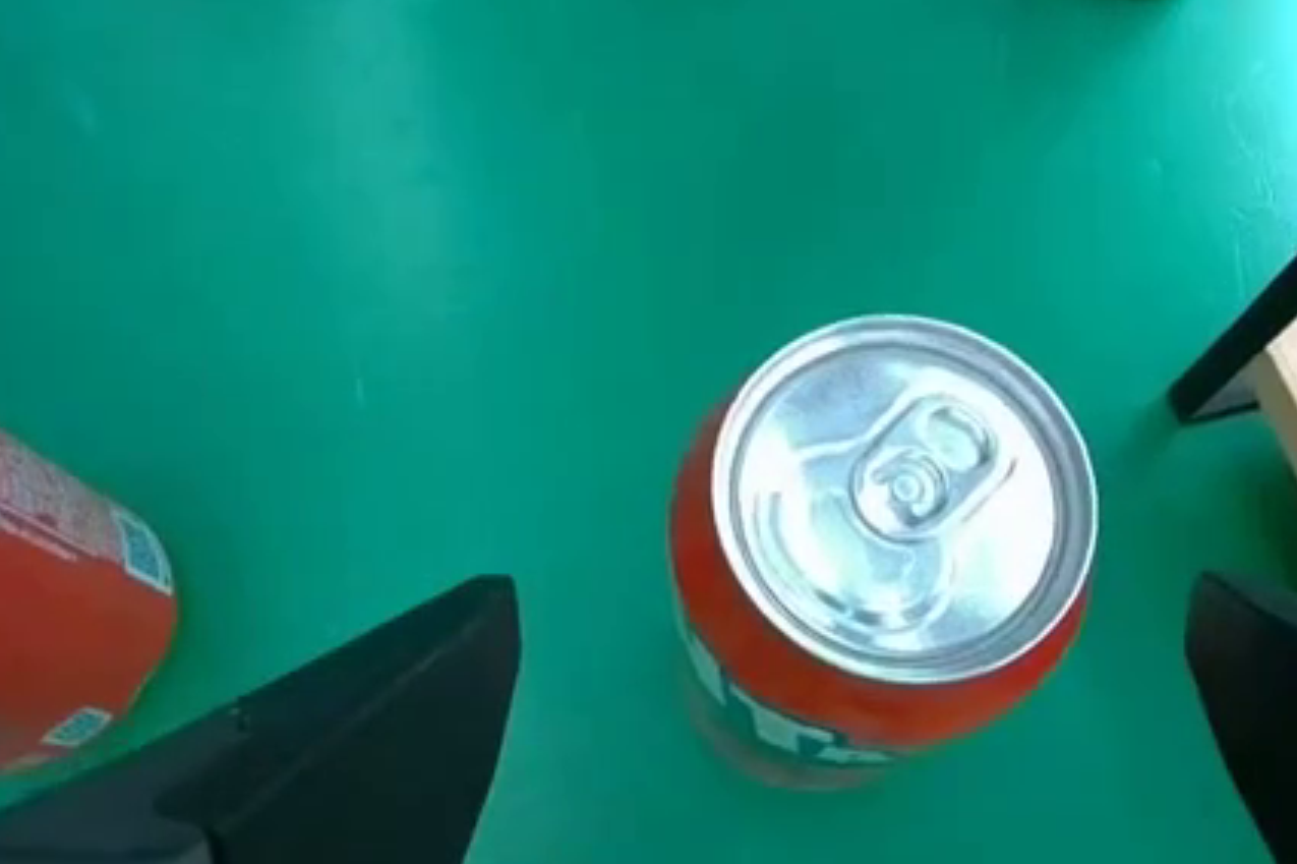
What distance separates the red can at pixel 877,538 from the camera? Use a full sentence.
The photo places the red can at pixel 877,538 at a depth of 0.134 meters.
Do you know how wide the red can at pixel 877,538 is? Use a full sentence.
A grasp on the red can at pixel 877,538 requires a jaw opening of about 0.063 meters.
